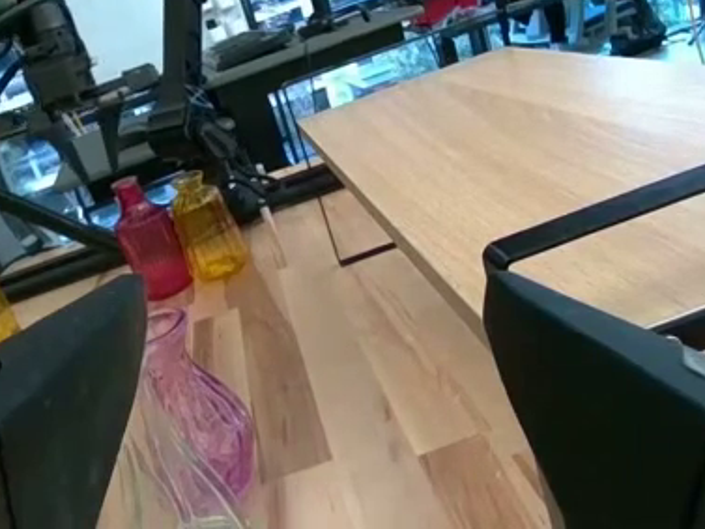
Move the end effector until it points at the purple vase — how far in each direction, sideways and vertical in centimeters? left 5.4 cm; down 23.9 cm
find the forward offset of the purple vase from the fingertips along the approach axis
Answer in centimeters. around 25.5 cm
